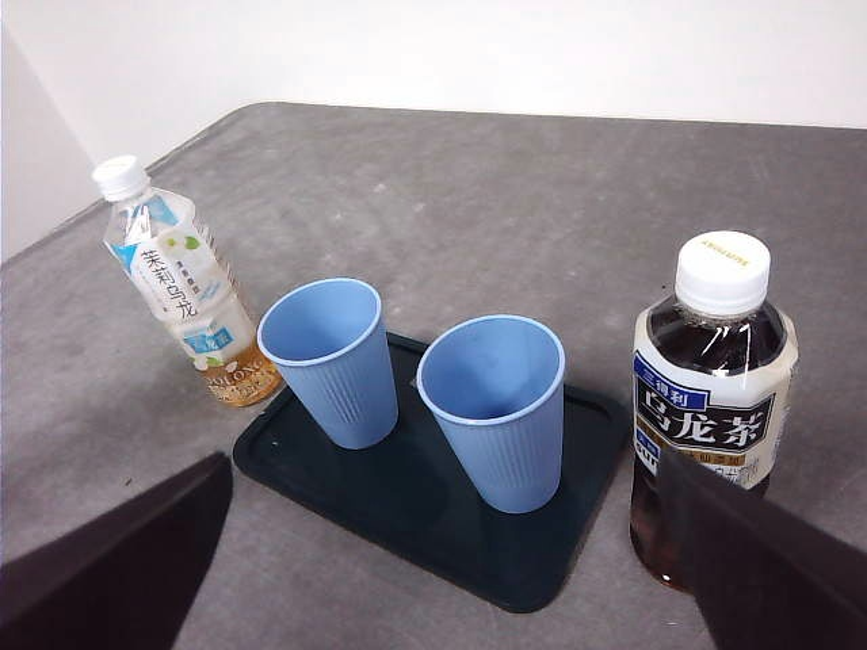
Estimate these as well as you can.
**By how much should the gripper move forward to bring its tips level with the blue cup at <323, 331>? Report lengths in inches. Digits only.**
12.0

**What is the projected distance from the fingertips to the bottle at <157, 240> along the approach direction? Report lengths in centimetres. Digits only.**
29.0

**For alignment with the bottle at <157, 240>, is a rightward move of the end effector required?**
no

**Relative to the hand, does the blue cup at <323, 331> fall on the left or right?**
left

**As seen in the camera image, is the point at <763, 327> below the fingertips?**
no

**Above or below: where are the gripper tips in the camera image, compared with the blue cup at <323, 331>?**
below

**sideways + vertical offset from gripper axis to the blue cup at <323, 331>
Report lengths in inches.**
3.5 left, 3.6 down

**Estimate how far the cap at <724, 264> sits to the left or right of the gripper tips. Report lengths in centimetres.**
9.9 right

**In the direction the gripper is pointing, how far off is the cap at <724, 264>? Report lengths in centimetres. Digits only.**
10.8

